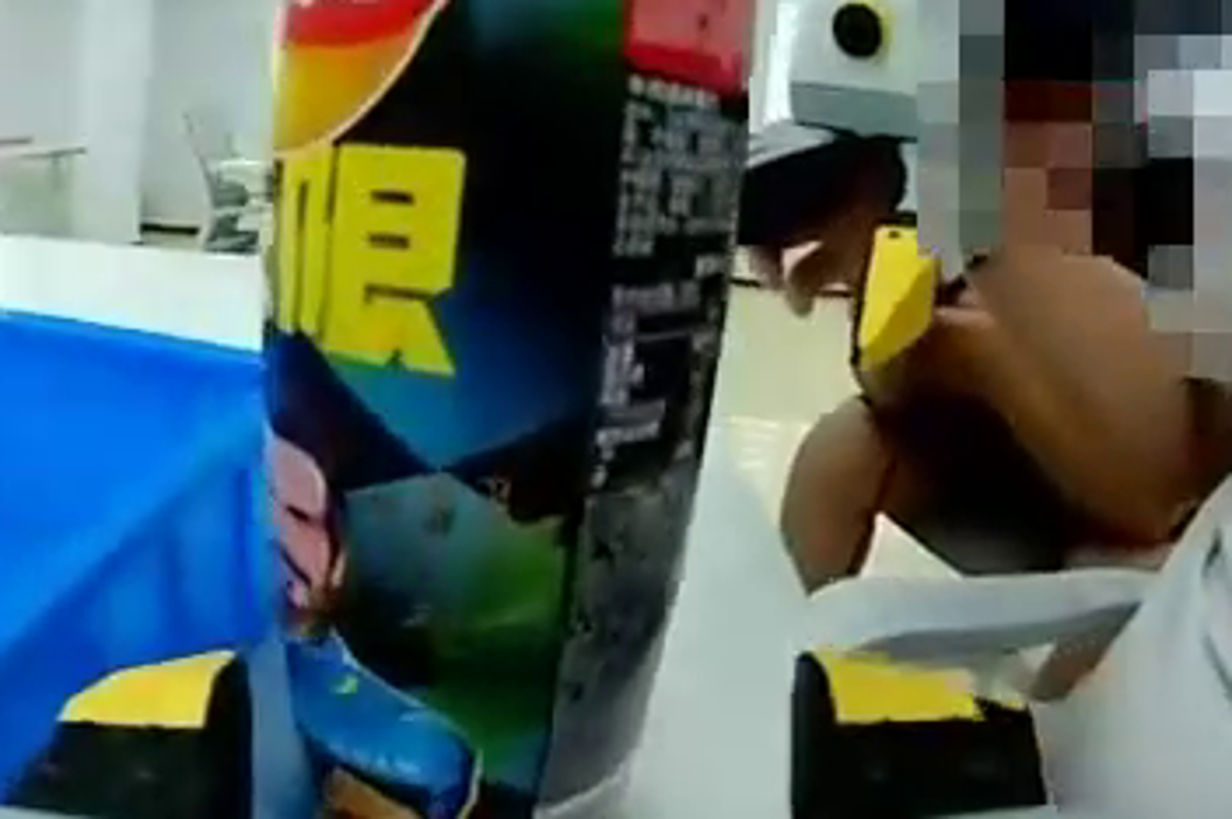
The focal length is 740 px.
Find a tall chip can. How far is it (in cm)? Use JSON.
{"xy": [491, 267], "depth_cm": 7.0}
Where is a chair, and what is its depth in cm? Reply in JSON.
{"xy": [953, 610], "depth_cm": 32.9}
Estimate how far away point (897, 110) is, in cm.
24.1
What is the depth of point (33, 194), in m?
2.989
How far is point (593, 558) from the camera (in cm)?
8.0
